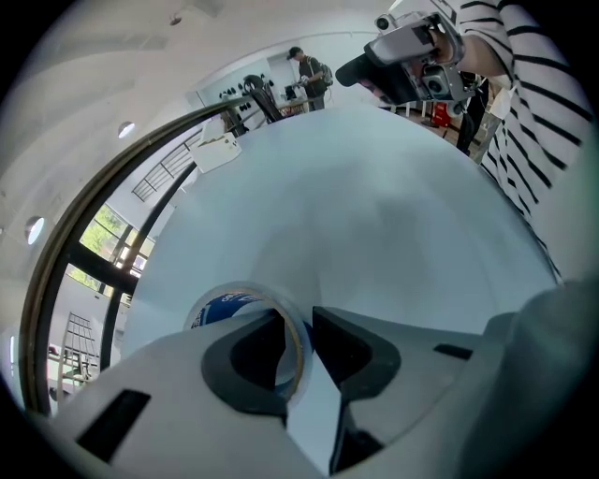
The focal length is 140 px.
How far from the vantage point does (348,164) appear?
0.22 metres

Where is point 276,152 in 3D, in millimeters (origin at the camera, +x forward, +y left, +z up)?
(339, 57, 230)

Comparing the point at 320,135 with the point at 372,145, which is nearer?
the point at 372,145

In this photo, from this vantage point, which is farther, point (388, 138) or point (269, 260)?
point (388, 138)

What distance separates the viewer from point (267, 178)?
27.0 centimetres

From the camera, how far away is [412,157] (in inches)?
7.75

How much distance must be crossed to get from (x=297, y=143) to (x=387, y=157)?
0.775ft

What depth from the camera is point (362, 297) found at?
11.1cm

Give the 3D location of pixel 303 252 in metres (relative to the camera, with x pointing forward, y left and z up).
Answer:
(0.153, -0.006, -0.014)

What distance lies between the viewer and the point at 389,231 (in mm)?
137

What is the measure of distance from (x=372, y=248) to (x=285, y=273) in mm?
92

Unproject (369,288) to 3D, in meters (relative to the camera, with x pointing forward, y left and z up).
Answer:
(0.114, -0.063, -0.044)

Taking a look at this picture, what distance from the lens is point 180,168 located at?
349.3 cm

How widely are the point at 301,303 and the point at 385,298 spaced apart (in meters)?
0.07

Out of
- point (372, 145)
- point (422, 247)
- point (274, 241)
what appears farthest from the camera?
point (372, 145)

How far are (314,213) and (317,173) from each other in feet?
0.32

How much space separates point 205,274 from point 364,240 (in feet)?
0.68

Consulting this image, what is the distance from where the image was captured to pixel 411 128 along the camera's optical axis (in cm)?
27.0

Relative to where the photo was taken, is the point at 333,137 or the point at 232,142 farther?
the point at 232,142

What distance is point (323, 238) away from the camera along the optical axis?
15.6 centimetres

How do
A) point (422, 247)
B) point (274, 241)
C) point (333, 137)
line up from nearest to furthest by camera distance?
1. point (422, 247)
2. point (274, 241)
3. point (333, 137)

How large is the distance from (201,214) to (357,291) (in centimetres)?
32.3

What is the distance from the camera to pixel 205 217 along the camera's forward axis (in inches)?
10.27
